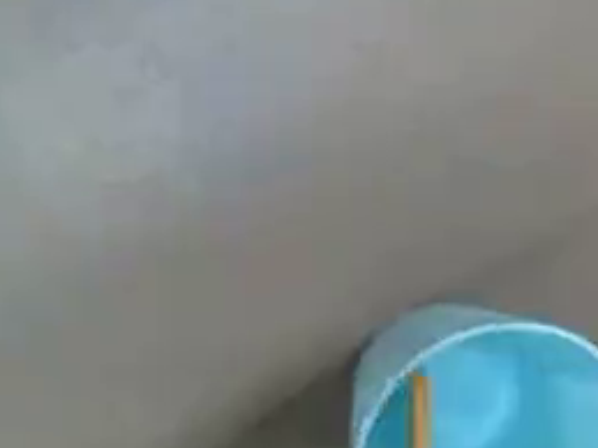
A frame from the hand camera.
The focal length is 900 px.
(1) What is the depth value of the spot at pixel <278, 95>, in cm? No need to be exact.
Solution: 28 cm
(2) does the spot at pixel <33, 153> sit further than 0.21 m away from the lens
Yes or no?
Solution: yes
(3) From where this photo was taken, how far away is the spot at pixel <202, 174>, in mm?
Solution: 280 mm
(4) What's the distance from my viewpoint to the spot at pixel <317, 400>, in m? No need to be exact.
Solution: 0.29 m
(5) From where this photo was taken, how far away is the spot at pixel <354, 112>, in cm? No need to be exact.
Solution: 28 cm
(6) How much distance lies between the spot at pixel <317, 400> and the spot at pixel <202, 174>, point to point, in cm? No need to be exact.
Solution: 8 cm
